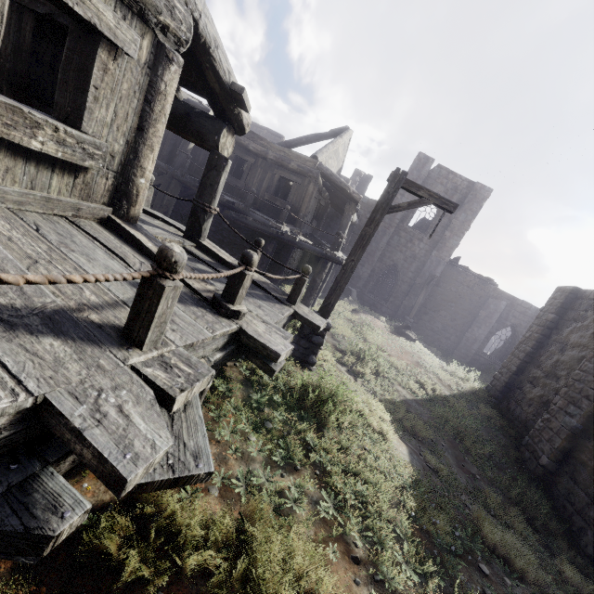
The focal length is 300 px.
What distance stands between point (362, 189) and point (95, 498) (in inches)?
1347

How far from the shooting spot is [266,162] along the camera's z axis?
1345cm

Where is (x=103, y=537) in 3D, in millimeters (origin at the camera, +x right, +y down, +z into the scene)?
(-1421, 1769, 2182)

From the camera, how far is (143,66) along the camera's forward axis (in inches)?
132

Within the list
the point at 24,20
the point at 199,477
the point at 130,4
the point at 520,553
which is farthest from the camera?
the point at 520,553

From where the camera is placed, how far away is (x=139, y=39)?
10.1ft

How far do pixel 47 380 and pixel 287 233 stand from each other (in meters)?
10.2

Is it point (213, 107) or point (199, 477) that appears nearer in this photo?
point (199, 477)

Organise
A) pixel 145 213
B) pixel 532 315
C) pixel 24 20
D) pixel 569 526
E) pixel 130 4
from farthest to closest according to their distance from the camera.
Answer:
pixel 532 315 → pixel 569 526 → pixel 145 213 → pixel 24 20 → pixel 130 4

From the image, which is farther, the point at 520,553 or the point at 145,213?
the point at 145,213

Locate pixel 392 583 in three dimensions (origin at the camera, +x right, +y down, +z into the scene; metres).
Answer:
(0.94, 2.83, 2.93)

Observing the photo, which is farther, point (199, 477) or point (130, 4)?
point (130, 4)

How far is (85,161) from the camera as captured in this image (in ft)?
10.6

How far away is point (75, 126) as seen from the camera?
3080 mm

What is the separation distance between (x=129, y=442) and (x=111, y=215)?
342 cm

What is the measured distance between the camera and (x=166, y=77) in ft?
11.6

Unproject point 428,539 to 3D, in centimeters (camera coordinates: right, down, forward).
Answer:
(166, 306, 374)

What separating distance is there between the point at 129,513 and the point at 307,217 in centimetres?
1363

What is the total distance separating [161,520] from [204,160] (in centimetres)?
1448

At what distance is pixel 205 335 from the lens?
278cm

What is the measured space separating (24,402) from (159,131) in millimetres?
3596

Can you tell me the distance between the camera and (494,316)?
73.7ft

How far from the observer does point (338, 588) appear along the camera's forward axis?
2.70 meters
